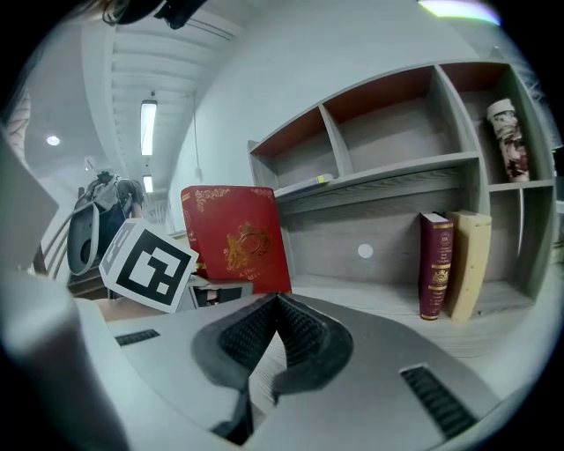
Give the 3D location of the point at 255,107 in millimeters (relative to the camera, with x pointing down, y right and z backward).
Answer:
(-654, -144, -580)

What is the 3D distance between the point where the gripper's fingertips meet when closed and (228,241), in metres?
0.114

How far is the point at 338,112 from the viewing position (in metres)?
0.290

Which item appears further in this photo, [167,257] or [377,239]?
[377,239]

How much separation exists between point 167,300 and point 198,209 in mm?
115

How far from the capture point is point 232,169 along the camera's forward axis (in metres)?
0.806

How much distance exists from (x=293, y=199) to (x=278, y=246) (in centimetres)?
26.1

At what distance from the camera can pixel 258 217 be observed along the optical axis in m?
0.238

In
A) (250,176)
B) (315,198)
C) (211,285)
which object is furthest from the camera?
(250,176)

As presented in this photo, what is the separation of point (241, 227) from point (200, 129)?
1.523 meters

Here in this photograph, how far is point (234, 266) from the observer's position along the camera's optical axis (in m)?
0.194

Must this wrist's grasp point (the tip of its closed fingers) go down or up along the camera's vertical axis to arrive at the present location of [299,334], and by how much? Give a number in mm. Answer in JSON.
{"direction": "down", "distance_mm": 21}

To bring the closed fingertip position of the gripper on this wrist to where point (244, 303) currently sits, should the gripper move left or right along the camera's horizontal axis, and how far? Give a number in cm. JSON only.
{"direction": "left", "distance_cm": 2.1}

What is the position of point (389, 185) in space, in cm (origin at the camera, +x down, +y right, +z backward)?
(-11.1, 29.3, -29.6)

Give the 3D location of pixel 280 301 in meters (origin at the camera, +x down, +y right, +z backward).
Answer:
(0.061, -0.001, -0.099)

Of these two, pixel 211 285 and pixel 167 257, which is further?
pixel 211 285

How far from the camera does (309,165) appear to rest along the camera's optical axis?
460 millimetres

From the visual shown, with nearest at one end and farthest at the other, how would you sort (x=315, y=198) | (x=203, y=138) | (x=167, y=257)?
1. (x=167, y=257)
2. (x=315, y=198)
3. (x=203, y=138)

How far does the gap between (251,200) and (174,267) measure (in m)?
0.161

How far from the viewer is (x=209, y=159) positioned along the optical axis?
3.322ft

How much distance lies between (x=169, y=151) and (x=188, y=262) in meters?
3.332

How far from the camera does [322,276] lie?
1.711 ft

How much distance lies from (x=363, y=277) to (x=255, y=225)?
420mm

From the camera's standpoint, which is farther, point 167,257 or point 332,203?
point 332,203

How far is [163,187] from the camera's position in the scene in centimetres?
305.8

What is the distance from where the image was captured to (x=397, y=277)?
33.2 cm

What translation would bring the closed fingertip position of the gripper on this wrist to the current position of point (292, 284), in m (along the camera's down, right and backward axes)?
(0.187, 0.051, -0.416)
